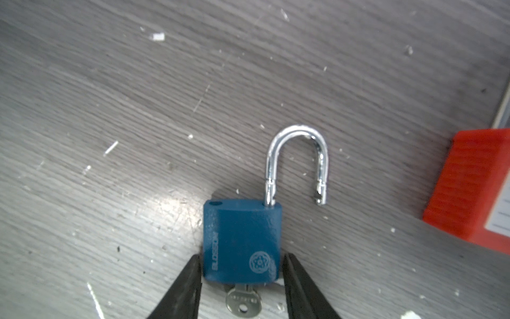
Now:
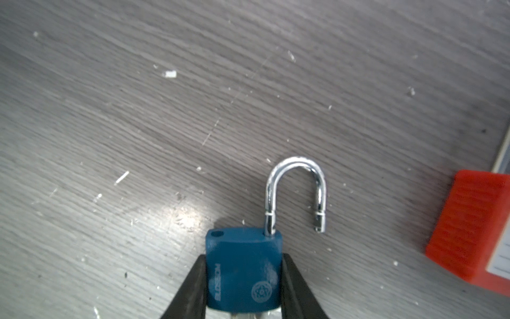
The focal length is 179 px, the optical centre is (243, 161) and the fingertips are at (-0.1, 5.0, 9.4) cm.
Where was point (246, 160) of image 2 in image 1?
[239, 126]
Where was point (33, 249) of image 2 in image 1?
[22, 225]
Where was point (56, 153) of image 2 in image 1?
[41, 123]
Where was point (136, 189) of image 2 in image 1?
[126, 159]
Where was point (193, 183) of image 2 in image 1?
[185, 152]
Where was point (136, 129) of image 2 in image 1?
[124, 96]
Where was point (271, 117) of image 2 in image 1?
[265, 80]
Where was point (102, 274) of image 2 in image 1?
[94, 248]
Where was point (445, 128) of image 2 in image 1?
[443, 88]
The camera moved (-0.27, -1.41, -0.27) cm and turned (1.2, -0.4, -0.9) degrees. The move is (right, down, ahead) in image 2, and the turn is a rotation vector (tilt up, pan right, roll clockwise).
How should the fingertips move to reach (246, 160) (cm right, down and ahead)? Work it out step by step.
Same point in image 1: (239, 126)
Lens distortion: small
Without the rotation = (239, 126) rotated by (-1.2, 0.4, 0.9) degrees = (241, 130)
Disparity in y = 130 - 160 = -30 px
Pixels from centre = 130 - 161 = -31 px
Depth = (focal length * move down - pixels from centre * move ahead) / disparity = (179 * (-1.41) - (-31) * (-0.27)) / (-30) = (-252.39 - 8.37) / (-30) = -260.76 / (-30) = 8.7 cm
Right of the camera = (x - centre x) * depth / focal length = (246 - 243) * 8.7 / 179 = 0.1 cm
Down from the camera = (y - centre y) * depth / focal length = (160 - 161) * 8.7 / 179 = 0.0 cm
From the fingertips = (right, down, depth) - fingertips = (0.1, 0.0, 8.7) - (-0.1, 5.0, 9.4) = (0.2, -5.0, -0.7) cm
If I closed now, would that point be between the fingertips? no
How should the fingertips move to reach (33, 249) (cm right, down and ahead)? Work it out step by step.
Same point in image 1: (22, 225)
Lens distortion: small
Without the rotation = (22, 225) rotated by (-1.2, 0.4, 0.9) degrees = (22, 225)
Disparity in y = 225 - 249 = -24 px
Pixels from centre = 225 - 161 = 64 px
Depth = (focal length * move down - pixels from centre * move ahead) / disparity = (179 * (-1.41) - 64 * (-0.27)) / (-24) = (-252.39 - (-17.28)) / (-24) = -235.11 / (-24) = 9.8 cm
Right of the camera: about -11.6 cm
Down from the camera: about 4.5 cm
From the fingertips = (right, down, depth) - fingertips = (-11.6, 4.5, 9.8) - (-0.1, 5.0, 9.4) = (-11.5, -0.5, 0.4) cm
If I closed now, would that point be between the fingertips? no
